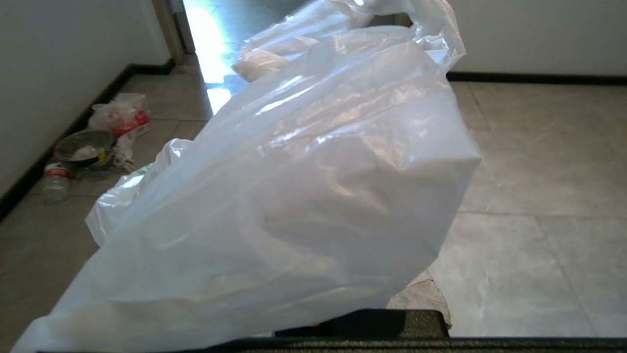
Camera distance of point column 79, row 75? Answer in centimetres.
About 120.6 cm from the camera.
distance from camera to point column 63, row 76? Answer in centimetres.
It's 113.6 cm away.
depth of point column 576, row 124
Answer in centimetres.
Approximately 123.1 cm.
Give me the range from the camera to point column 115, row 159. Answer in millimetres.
1049 mm.
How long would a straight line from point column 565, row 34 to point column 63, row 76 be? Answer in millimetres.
It's about 1968 mm.
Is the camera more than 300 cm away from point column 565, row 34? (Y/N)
N.
